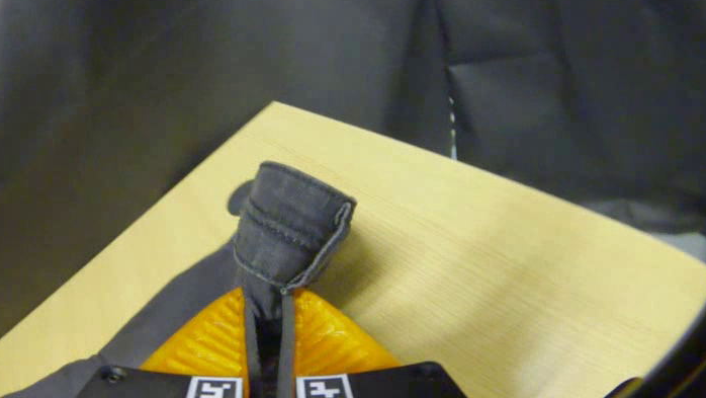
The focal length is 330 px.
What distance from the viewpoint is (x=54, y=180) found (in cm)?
30.2

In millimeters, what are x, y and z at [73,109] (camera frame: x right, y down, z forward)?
(-349, -121, 282)

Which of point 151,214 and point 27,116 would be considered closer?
point 27,116

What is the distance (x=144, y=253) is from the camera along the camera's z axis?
0.368 metres

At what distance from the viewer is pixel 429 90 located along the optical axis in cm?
65.8

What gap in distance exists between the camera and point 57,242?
345 millimetres

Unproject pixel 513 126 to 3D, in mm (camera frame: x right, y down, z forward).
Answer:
(397, -175, 699)

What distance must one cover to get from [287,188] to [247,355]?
77 mm

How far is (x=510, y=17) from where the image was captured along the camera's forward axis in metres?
0.498

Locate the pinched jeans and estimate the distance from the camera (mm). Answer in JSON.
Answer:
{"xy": [288, 229], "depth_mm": 133}

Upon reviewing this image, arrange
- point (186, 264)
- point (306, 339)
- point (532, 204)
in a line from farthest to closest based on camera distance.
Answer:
point (186, 264) → point (532, 204) → point (306, 339)

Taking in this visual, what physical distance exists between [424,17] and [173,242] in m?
0.623

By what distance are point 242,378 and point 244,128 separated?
0.488m

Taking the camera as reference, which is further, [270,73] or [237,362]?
[270,73]

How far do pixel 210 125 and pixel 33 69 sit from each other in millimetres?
289

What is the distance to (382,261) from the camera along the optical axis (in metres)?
0.248

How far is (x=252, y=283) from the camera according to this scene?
133 millimetres

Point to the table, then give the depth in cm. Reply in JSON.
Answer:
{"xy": [506, 289], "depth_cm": 19.7}

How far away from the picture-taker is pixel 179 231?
0.374m
